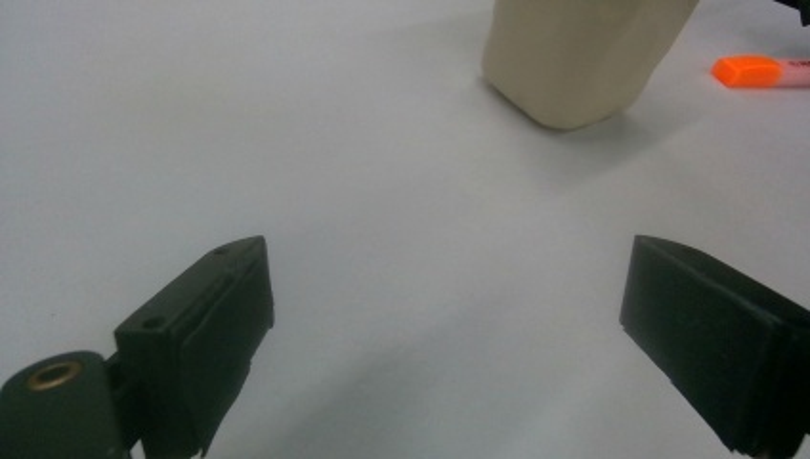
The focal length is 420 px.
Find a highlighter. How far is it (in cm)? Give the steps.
Pixel: (740, 71)
Edge pixels: (760, 56), (760, 87)
Span in pixels = 87 - 56 = 31 px
Real span ≈ 2.4 cm
Distance = focal length · real span / span in pixels = 420 · 2.4 / 31 = 32.5 cm
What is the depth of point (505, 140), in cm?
22.9
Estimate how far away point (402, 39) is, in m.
0.29
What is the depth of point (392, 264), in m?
0.17
